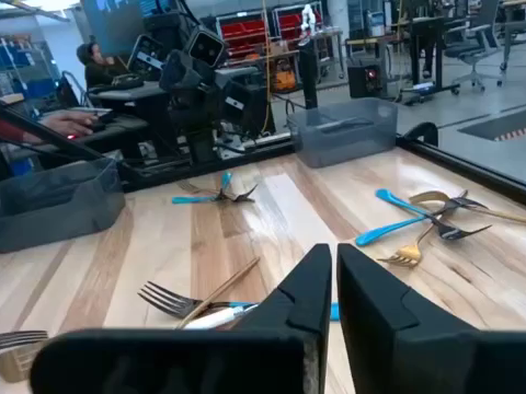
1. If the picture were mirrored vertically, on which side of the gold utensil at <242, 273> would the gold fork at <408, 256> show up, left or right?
right
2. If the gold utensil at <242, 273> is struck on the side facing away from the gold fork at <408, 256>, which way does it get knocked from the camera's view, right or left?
right
